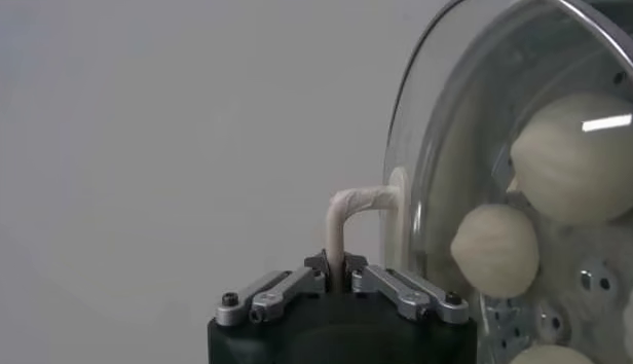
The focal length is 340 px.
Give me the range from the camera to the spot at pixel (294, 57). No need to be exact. It's 0.51 m away.
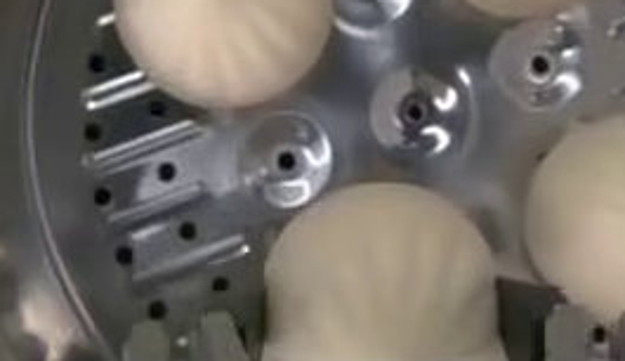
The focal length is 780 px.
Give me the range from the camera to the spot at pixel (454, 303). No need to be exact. It's 0.23 m away.
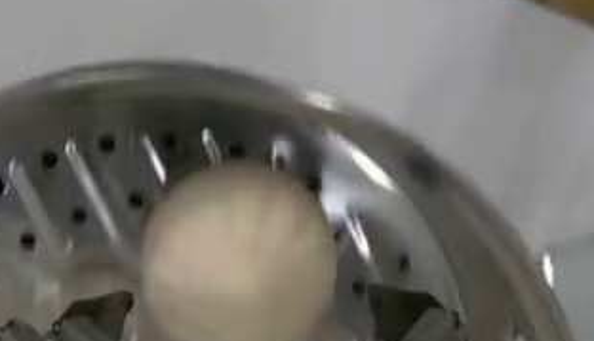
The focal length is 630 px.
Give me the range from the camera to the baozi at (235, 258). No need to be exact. It's 0.22 m away.
